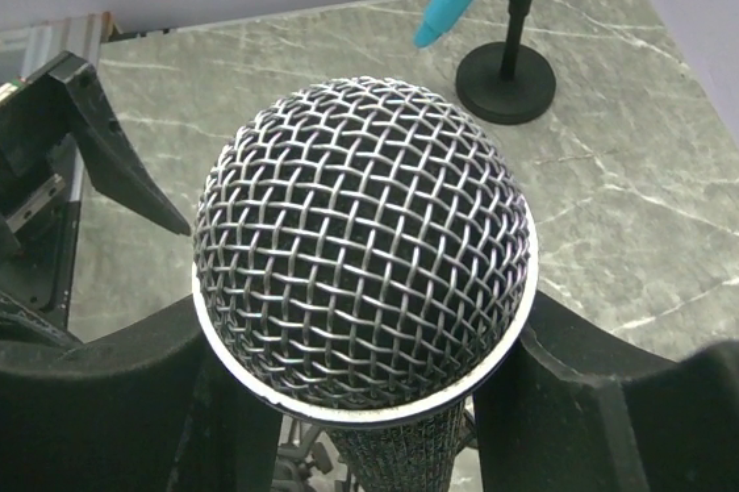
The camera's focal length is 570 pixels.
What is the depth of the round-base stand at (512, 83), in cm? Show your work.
True span ≈ 11.4 cm
Edges: (455, 83), (555, 83)
Span in the image = 555 − 455 = 100 px
Distance = focal length × true span ÷ span in the image = 570 × 11.4 ÷ 100 = 65.0 cm
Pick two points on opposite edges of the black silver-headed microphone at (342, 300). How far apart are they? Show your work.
True span ≈ 4.9 cm
Edges: (290, 413), (437, 96)
Span in the image = √((437 − 290)² + (413 − 96)²) = 349 px
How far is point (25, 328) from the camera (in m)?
0.291
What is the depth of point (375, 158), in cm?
7.5
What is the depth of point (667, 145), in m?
0.623
